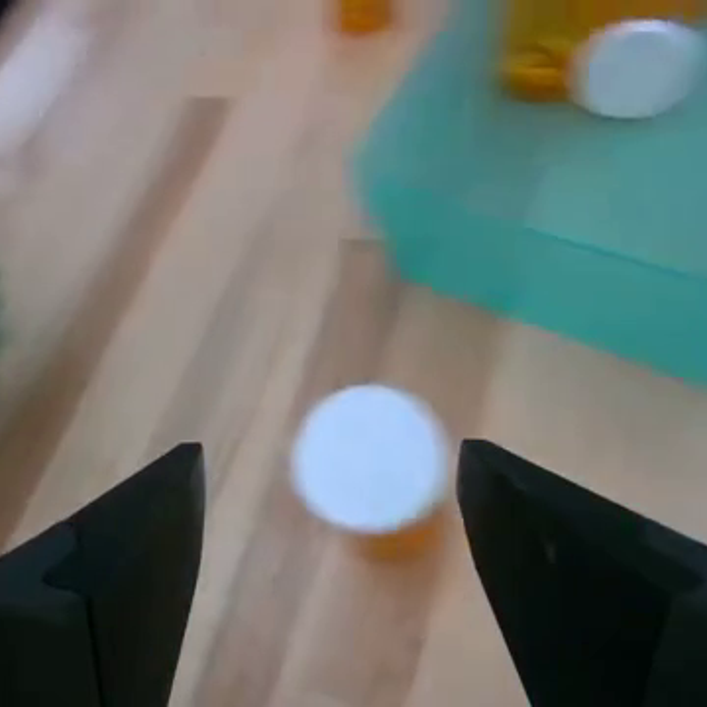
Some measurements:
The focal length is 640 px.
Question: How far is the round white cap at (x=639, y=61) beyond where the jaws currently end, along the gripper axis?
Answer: approximately 8.6 in

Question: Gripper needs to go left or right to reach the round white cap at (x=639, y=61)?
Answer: right

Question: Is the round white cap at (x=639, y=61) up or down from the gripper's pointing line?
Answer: up

